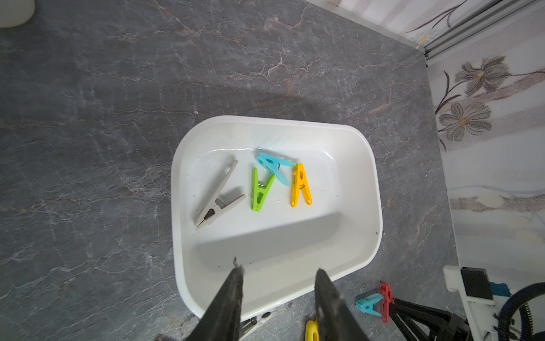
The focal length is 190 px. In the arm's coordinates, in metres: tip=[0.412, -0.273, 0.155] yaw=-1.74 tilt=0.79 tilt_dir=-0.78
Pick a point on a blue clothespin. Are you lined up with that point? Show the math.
Blue clothespin: pixel (271, 162)
Where the gripper would land if lowered straight down: (215, 235)
Error right in the image ≈ 0.063 m
Error up in the image ≈ 0.079 m
Image right, in the arm's axes = (cos(yaw), sin(yaw)) = (cos(-1.74), sin(-1.74)) = (-0.168, -0.986)
Image up, in the arm's axes = (-sin(yaw), cos(yaw)) = (0.986, -0.168)
Move = error right · image right + error up · image up = 0.063 · (-0.168, -0.986) + 0.079 · (0.986, -0.168) = (0.067, -0.075) m
Target = tip + move = (0.412, -0.273) + (0.067, -0.075) = (0.479, -0.348) m
Distance to move = √(0.067² + (-0.075)²) = 0.101 m
Lined up (within 0.02 m)? 0.101 ≥ 0.02, so no
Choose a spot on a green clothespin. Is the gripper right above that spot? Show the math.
Green clothespin: pixel (260, 192)
Where the gripper would land if lowered straight down: (215, 235)
Error right in the image ≈ 0.050 m
Error up in the image ≈ 0.044 m
Image right, in the arm's axes = (cos(yaw), sin(yaw)) = (cos(-1.74), sin(-1.74)) = (-0.168, -0.986)
Image up, in the arm's axes = (-sin(yaw), cos(yaw)) = (0.986, -0.168)
Move = error right · image right + error up · image up = 0.050 · (-0.168, -0.986) + 0.044 · (0.986, -0.168) = (0.035, -0.057) m
Target = tip + move = (0.412, -0.273) + (0.035, -0.057) = (0.447, -0.330) m
Distance to move = √(0.035² + (-0.057)²) = 0.067 m
Lined up (within 0.02 m)? 0.067 ≥ 0.02, so no
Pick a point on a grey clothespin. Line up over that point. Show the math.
Grey clothespin: pixel (205, 218)
Where the gripper would land if lowered straight down: (215, 235)
Error right in the image ≈ -0.013 m
Error up in the image ≈ 0.018 m
Image right, in the arm's axes = (cos(yaw), sin(yaw)) = (cos(-1.74), sin(-1.74)) = (-0.168, -0.986)
Image up, in the arm's axes = (-sin(yaw), cos(yaw)) = (0.986, -0.168)
Move = error right · image right + error up · image up = -0.013 · (-0.168, -0.986) + 0.018 · (0.986, -0.168) = (0.020, 0.010) m
Target = tip + move = (0.412, -0.273) + (0.020, 0.010) = (0.432, -0.263) m
Distance to move = √(0.020² + 0.010²) = 0.022 m
Lined up before moving (within 0.02 m)? 0.022 ≥ 0.02, so no
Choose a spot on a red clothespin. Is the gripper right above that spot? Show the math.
Red clothespin: pixel (385, 287)
Where the gripper would land if lowered straight down: (215, 235)
Error right in the image ≈ 0.289 m
Error up in the image ≈ -0.106 m
Image right, in the arm's axes = (cos(yaw), sin(yaw)) = (cos(-1.74), sin(-1.74)) = (-0.168, -0.986)
Image up, in the arm's axes = (-sin(yaw), cos(yaw)) = (0.986, -0.168)
Move = error right · image right + error up · image up = 0.289 · (-0.168, -0.986) + (-0.106) · (0.986, -0.168) = (-0.153, -0.267) m
Target = tip + move = (0.412, -0.273) + (-0.153, -0.267) = (0.259, -0.540) m
Distance to move = √((-0.153)² + (-0.267)²) = 0.308 m
Lined up (within 0.02 m)? 0.308 ≥ 0.02, so no
